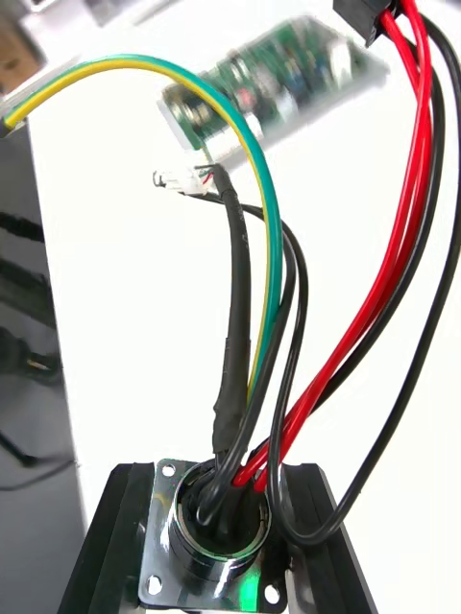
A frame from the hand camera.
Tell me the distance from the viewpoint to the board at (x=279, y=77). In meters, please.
approx. 0.387 m
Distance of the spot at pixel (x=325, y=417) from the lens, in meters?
approx. 0.355 m
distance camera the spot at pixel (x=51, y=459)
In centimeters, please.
approx. 111.9 cm
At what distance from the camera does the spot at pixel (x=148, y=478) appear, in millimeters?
approx. 99 mm
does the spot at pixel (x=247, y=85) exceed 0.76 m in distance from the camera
no
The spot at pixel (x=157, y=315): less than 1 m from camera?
yes
